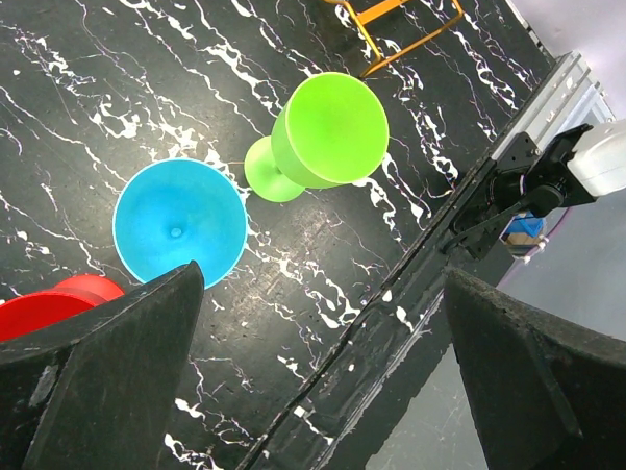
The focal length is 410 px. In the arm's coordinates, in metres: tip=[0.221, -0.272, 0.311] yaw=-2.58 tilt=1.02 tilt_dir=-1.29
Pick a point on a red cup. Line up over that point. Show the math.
Red cup: at (26, 314)
Spot straight below the gripper: (206, 263)
Offset right in the image ≈ -0.121 m
Offset up in the image ≈ -0.028 m
Image right, in the arm's axes = (cos(yaw), sin(yaw)) = (cos(-2.58), sin(-2.58)) = (-0.846, -0.533)
Image up, in the arm's axes = (-sin(yaw), cos(yaw)) = (0.533, -0.846)
Move = offset right * image right + offset up * image up = -0.121 * (-0.846, -0.533) + (-0.028) * (0.533, -0.846) = (0.087, 0.088) m
New position = tip + move = (0.221, -0.272) + (0.087, 0.088) = (0.308, -0.184) m
Length of the move = sqrt(0.087^2 + 0.088^2) = 0.124 m
Lined up to begin with (within 0.02 m)? 0.124 >= 0.02, so no
